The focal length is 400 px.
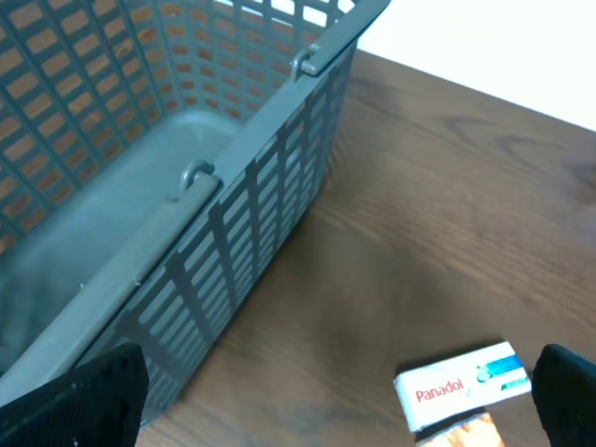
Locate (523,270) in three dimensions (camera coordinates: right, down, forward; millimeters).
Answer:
(274, 57, 463)

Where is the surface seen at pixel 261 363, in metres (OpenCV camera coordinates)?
(-0.036, 0.141, 0.412)

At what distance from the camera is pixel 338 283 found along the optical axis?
1.501ft

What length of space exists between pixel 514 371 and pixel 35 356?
391 millimetres

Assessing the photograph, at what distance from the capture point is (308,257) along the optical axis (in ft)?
1.561

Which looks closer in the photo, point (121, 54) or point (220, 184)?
point (220, 184)

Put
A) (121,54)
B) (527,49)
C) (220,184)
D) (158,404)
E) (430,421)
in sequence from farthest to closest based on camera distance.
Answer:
1. (527,49)
2. (121,54)
3. (430,421)
4. (158,404)
5. (220,184)

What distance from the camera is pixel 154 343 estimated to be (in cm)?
25.1

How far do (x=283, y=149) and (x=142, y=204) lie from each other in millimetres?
268

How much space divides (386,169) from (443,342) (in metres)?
0.242

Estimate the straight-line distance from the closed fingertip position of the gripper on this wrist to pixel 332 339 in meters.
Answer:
0.342

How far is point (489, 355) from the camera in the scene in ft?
1.259

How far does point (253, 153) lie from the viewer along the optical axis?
0.653ft

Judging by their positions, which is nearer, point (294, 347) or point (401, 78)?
point (294, 347)

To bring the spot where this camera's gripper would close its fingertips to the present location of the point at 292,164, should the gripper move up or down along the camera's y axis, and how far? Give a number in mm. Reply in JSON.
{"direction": "up", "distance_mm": 79}

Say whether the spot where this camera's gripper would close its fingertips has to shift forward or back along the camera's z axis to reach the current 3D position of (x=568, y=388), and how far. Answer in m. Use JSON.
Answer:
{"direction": "back", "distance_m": 0.018}

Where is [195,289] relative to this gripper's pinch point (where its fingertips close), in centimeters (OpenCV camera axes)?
(-7.3, 0.8, 16.9)

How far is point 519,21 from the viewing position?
53.3cm

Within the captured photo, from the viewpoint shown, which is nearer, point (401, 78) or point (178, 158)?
point (178, 158)

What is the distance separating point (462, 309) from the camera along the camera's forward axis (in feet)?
1.439

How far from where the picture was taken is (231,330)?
430 millimetres

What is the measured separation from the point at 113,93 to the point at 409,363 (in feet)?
1.423

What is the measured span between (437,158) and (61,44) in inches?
17.91

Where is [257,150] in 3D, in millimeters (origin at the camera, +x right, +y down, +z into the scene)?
(-19, -35, 200)

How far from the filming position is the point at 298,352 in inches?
16.43

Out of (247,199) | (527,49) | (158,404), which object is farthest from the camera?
(527,49)
